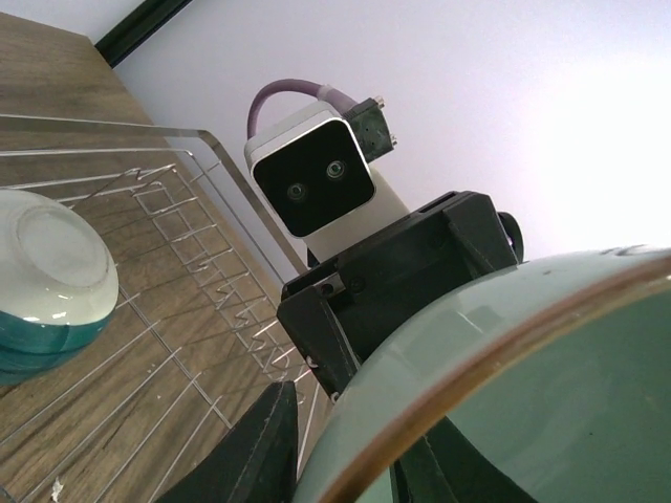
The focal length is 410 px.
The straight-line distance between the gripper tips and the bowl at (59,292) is 0.200 metres.
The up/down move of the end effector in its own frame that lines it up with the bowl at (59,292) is 0.041 metres down.
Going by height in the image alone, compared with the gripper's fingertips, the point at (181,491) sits lower.
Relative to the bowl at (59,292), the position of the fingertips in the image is lower.
